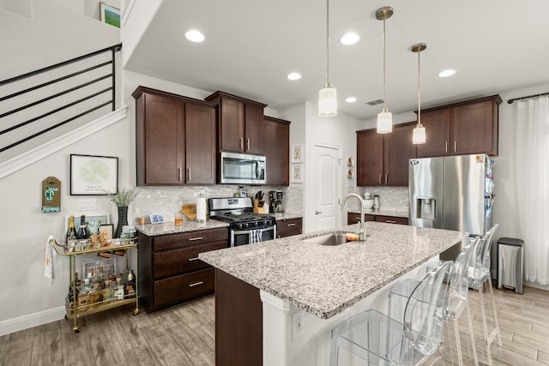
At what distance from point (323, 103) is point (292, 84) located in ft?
6.24

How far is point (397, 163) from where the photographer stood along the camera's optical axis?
4598mm

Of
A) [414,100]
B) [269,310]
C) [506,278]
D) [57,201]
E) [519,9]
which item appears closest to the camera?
[269,310]

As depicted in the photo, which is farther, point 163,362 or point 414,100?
point 414,100

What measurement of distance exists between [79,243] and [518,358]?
387cm

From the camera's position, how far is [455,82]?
3375 mm

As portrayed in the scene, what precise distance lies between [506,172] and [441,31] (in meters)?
2.69

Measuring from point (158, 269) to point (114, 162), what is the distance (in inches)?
52.4

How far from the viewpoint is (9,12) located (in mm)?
2803

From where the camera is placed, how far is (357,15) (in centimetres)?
205

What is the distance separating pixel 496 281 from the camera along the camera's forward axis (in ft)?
11.6

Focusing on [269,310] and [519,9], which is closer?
[269,310]

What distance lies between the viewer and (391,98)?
158 inches

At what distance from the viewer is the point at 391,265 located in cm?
142

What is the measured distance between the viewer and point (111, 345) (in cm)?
220

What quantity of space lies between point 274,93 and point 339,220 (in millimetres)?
2508

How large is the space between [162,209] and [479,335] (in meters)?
3.59

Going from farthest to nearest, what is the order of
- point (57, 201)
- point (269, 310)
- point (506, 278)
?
point (506, 278) → point (57, 201) → point (269, 310)

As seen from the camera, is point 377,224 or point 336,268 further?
point 377,224

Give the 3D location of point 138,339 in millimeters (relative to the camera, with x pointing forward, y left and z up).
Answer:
(2291, 1190, -1374)

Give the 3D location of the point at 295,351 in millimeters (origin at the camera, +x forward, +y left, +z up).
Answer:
(1220, -98, -783)

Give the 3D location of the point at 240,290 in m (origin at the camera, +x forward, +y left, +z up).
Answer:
(1.45, 0.19, -0.59)

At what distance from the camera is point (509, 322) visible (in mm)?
2615
